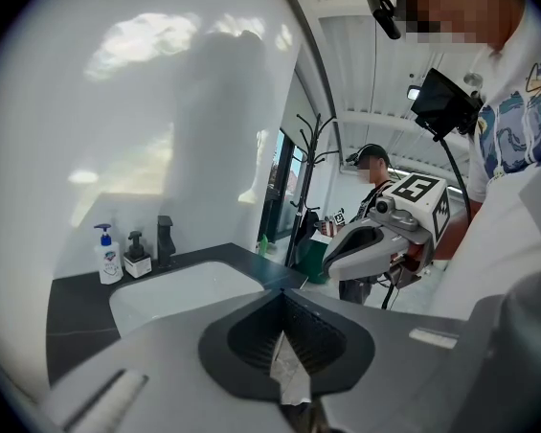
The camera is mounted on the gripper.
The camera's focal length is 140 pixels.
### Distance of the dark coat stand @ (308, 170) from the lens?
94.6 centimeters.

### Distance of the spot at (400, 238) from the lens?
14.2 centimeters.

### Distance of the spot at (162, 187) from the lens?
44.8 centimeters.

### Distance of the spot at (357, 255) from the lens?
15.0 centimeters.

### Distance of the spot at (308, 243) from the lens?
168.6 centimeters.

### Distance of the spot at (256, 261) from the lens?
66.6 centimeters.

